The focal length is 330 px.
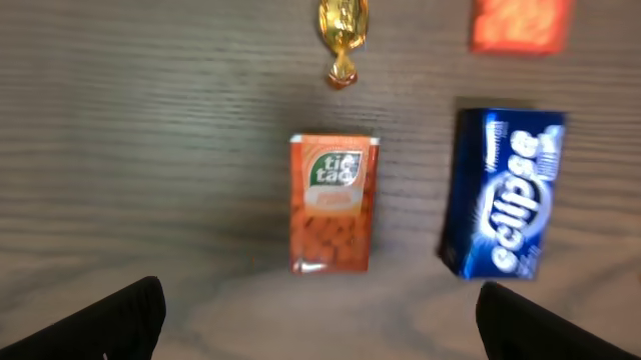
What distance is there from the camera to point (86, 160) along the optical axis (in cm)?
13.9

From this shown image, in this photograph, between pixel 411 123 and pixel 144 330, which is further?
pixel 411 123

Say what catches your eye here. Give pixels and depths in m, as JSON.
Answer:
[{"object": "orange mint box", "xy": [334, 204], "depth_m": 0.133}]

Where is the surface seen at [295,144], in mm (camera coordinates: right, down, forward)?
(-7, -14, 128)

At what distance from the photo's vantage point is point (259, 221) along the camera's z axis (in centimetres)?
15.0

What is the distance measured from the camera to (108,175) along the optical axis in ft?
0.463

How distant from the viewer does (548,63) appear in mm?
146

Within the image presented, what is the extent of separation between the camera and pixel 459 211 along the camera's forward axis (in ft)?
0.475

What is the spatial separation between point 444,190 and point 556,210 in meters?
0.061

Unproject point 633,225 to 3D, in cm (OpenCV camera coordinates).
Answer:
(16.4, 2.3, 16.5)

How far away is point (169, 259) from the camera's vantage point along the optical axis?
5.92 inches

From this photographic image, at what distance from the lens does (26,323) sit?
5.96 inches

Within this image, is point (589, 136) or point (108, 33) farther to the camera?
point (589, 136)

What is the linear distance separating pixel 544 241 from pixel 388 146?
9.6cm

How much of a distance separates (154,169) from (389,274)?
12.0 cm

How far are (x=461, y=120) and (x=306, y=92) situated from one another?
7.1 centimetres

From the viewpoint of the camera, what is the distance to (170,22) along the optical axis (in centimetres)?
13.2
